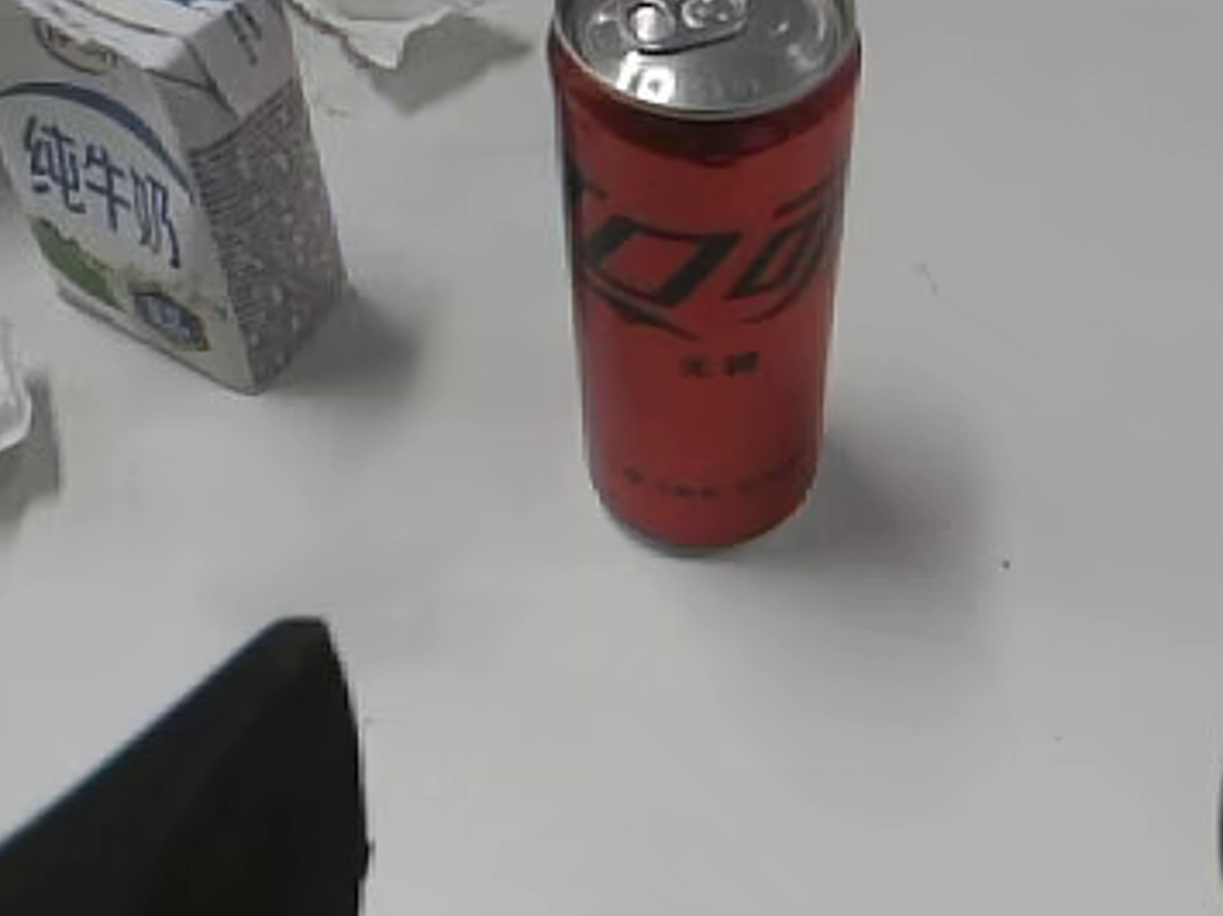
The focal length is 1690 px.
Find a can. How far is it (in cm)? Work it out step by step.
Location: (704, 46)
Opposite edges: (566, 227), (838, 227)
Apparent size = 838 - 566 = 272 px
Physical size ≈ 5.1 cm
Depth = focal length · physical size / apparent size = 1690 · 5.1 / 272 = 31.7 cm
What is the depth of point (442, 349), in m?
0.423
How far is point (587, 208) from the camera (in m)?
0.308
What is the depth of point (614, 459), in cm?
37.0
